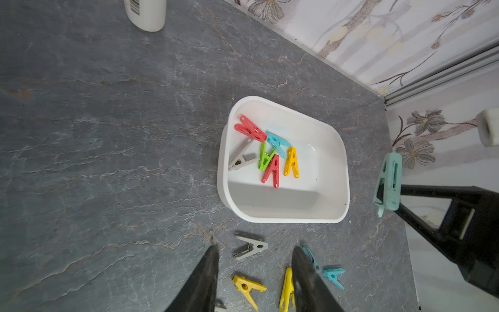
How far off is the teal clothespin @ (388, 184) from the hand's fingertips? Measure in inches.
6.8
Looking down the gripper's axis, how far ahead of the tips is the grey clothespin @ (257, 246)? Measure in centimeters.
11.8
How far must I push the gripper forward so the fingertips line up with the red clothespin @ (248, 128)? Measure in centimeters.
20.3
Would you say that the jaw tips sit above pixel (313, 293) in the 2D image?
Yes
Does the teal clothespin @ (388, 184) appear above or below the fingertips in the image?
Above
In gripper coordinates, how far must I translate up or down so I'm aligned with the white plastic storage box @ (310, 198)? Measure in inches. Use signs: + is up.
-5.7
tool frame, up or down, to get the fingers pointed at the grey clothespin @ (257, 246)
down
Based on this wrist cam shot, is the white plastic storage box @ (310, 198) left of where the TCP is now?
No
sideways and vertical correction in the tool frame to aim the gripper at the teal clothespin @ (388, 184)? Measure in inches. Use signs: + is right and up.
(5.7, -0.9)
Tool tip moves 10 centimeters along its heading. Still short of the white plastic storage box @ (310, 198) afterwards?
Yes
